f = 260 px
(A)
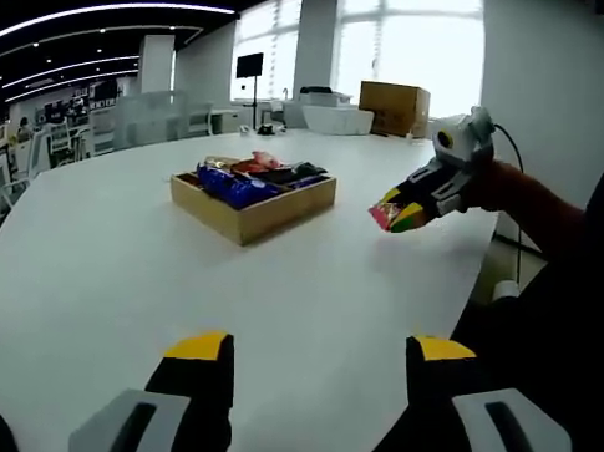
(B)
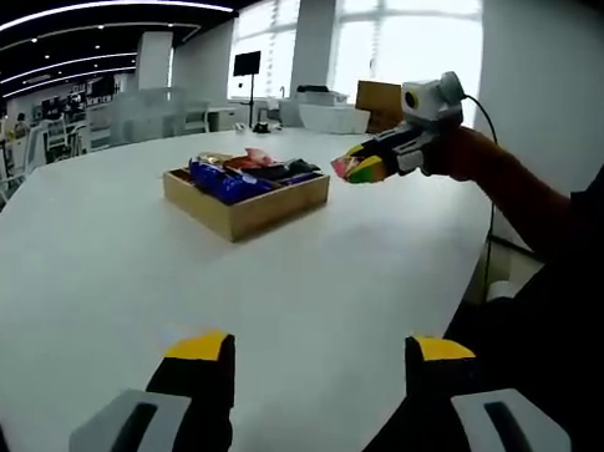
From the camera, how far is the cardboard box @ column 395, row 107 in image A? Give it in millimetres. 1636 mm
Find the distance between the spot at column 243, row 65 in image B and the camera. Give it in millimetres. 3178 mm
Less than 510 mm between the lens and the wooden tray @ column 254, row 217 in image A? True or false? true
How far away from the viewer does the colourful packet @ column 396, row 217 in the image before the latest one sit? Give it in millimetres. 302 mm
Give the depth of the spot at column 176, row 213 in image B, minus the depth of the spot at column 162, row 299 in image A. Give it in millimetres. 144 mm
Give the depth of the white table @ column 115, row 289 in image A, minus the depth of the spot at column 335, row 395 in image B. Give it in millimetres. 68 mm
